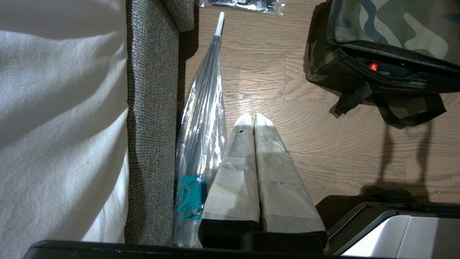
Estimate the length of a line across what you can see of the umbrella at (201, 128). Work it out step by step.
Actual span ≈ 11.5 cm
Opposite edges: (180, 126), (225, 132)
Apparent span = √((225 - 180)² + (132 - 126)²) = 45 px
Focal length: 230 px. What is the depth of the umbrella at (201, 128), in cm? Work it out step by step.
Depth = focal length · actual span / apparent span = 230 · 11.5 / 45 = 58.8 cm
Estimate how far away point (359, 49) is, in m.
0.434
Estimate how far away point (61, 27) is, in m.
0.178
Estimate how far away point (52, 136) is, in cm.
17.2
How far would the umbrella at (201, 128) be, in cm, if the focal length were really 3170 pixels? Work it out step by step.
Depth = focal length · actual span / apparent span = 3170 · 11.5 / 45 = 810.1 cm
